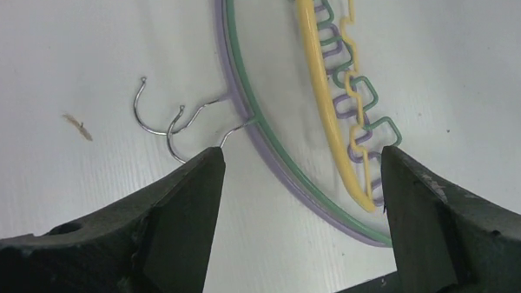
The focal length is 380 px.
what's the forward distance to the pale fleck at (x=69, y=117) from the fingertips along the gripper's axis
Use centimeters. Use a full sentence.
Along where the gripper points, the separation between its tips and the pale fleck at (x=69, y=117) is 11.2 centimeters.

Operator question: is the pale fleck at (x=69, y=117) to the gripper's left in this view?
yes

